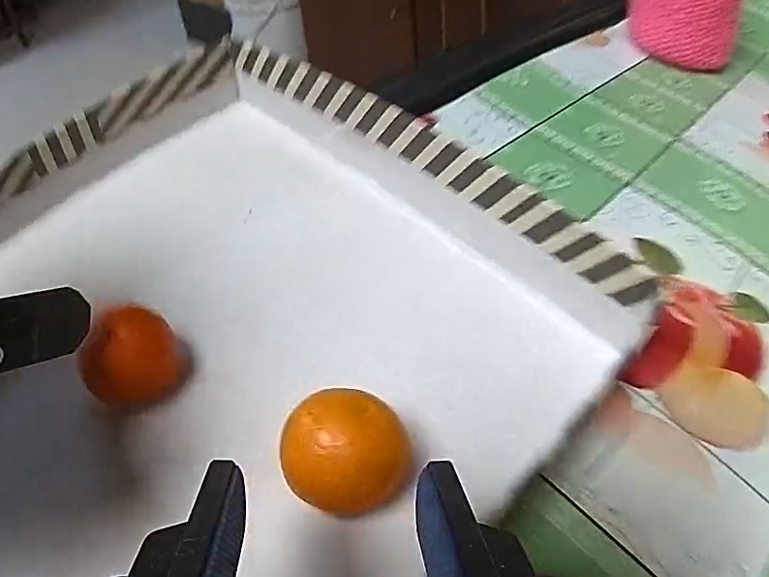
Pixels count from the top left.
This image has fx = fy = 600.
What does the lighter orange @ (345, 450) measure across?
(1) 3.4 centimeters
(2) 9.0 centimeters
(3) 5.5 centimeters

1

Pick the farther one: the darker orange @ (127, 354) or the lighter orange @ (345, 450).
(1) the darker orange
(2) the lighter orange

1

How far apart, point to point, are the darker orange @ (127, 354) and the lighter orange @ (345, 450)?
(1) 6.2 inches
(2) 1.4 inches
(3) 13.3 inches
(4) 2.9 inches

4

